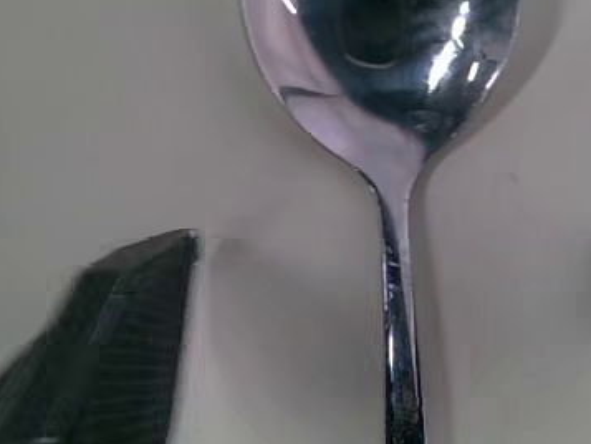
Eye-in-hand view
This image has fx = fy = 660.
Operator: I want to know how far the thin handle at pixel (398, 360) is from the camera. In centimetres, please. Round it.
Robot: ~10 centimetres
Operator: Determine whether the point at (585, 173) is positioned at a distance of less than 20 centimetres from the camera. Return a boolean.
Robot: true
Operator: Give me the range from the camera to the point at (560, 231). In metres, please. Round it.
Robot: ~0.10 metres
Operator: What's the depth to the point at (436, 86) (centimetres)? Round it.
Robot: ~10 centimetres
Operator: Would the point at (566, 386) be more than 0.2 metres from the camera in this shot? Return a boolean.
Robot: false
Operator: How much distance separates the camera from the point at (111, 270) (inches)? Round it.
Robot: ~3 inches
